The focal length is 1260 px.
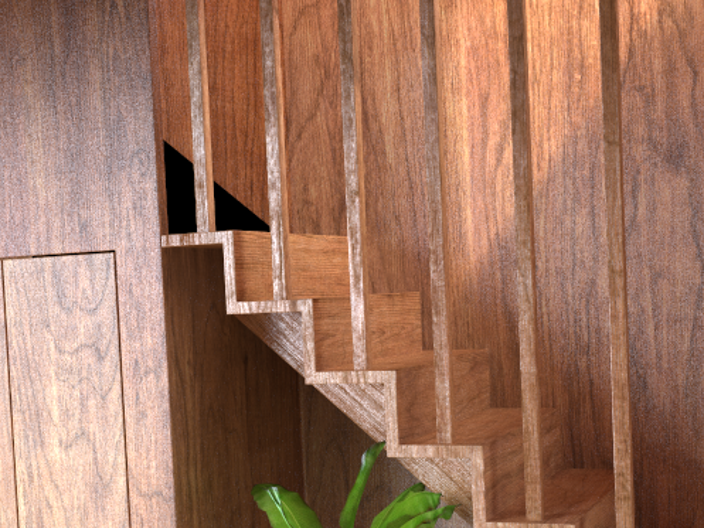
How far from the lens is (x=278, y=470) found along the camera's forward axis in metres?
3.75

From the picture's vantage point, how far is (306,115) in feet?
12.9

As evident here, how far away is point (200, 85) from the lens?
10.4 ft

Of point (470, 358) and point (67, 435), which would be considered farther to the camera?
point (470, 358)

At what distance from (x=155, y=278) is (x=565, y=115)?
1.28 metres

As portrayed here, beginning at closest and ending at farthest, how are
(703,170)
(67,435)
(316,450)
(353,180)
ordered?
(353,180) < (67,435) < (703,170) < (316,450)

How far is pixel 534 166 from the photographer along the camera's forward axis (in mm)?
3672

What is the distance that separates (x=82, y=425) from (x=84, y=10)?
1.07 metres

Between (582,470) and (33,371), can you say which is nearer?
(33,371)

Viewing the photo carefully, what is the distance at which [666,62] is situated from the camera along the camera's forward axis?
3.54 m

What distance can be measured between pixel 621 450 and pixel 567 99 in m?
1.22

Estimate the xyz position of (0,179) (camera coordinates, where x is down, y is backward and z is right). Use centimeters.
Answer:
(-23, -335, -94)

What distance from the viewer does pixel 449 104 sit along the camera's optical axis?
3763mm

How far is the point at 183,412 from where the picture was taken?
3.23 meters

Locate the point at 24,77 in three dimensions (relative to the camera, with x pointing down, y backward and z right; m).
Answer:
(-0.49, -3.32, -0.86)

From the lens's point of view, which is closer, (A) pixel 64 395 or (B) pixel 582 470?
(A) pixel 64 395

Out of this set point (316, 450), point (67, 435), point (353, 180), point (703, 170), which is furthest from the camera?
point (316, 450)

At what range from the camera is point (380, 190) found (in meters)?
3.84

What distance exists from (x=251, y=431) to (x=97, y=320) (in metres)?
0.62

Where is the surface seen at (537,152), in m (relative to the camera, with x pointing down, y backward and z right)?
(-0.32, -3.67, 0.53)

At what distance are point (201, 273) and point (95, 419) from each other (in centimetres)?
48

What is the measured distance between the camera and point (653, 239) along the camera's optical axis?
355 cm

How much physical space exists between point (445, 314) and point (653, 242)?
2.92 feet
